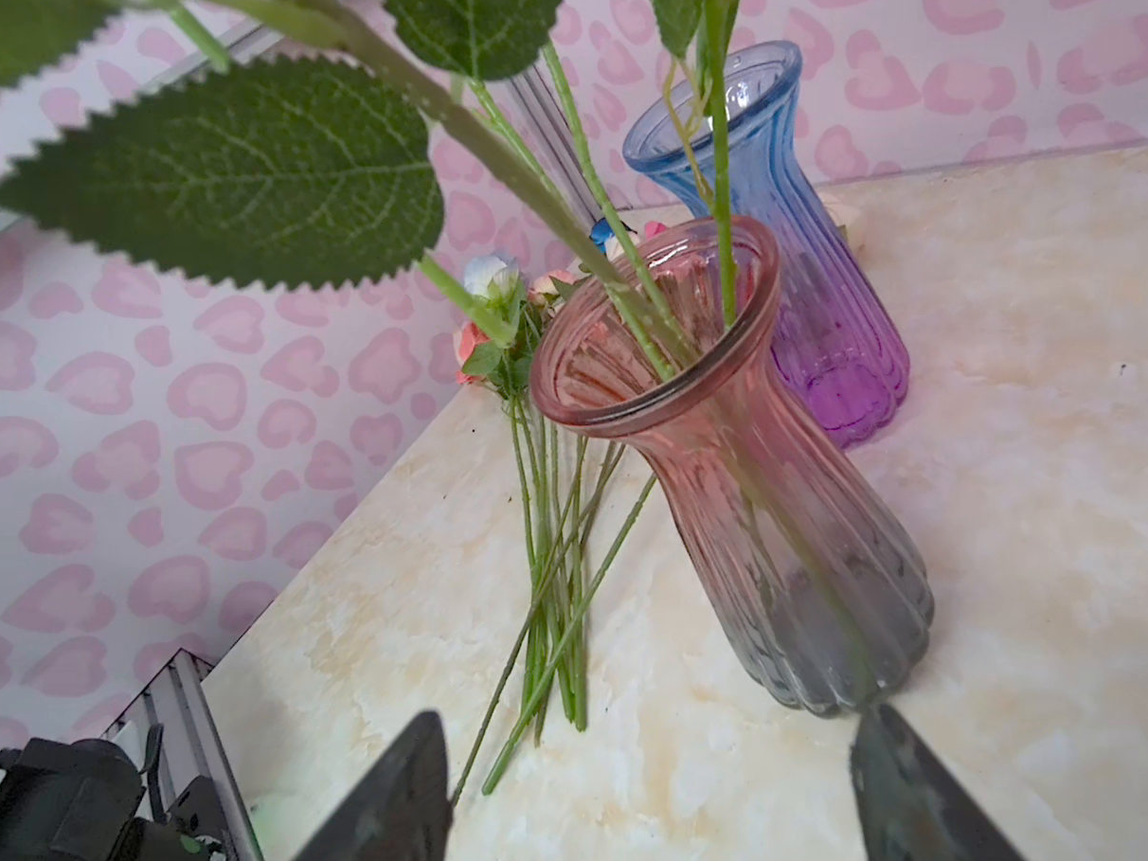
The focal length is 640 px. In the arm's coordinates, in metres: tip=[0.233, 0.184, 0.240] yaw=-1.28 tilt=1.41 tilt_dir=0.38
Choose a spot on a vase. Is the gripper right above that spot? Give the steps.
Vase: pixel (808, 565)
Spot straight below the gripper: below the picture
Error right in the picture ≈ 0.001 m
Error up in the picture ≈ 0.119 m
Picture right, in the arm's axes = (cos(yaw), sin(yaw)) = (cos(-1.28), sin(-1.28)) = (0.287, -0.958)
Picture up, in the arm's axes = (-sin(yaw), cos(yaw)) = (0.958, 0.287)
Move = error right · picture right + error up · picture up = 0.001 · (0.287, -0.958) + 0.119 · (0.958, 0.287) = (0.114, 0.033) m
New position = tip + move = (0.233, 0.184) + (0.114, 0.033) = (0.347, 0.217) m
Length of the move = √(0.114² + 0.033²) = 0.119 m
Lined up (within 0.02 m)? 0.119 ≥ 0.02, so no
